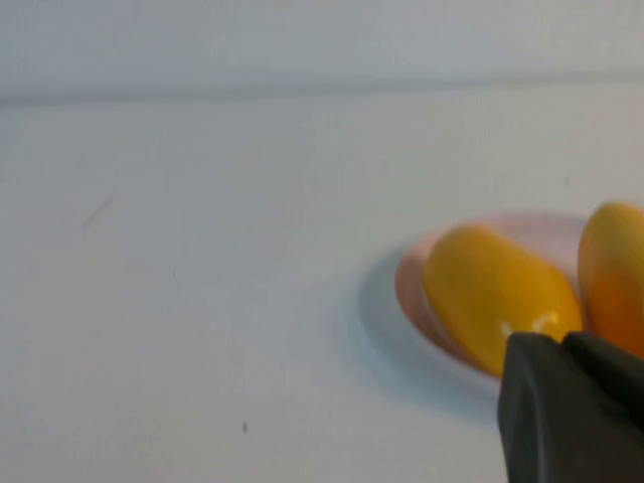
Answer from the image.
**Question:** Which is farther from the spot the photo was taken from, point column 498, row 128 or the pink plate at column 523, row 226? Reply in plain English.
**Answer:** Point column 498, row 128, it's more distant.

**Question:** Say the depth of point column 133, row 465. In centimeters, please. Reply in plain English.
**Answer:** About 27.6 centimeters from the camera.

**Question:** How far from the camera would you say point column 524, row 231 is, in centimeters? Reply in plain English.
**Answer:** I'd estimate 42.1 centimeters.

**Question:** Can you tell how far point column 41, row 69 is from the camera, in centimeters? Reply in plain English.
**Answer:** I'd say 70.0 centimeters.

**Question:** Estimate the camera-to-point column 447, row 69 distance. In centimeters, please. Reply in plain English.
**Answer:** It's 72.3 centimeters away.

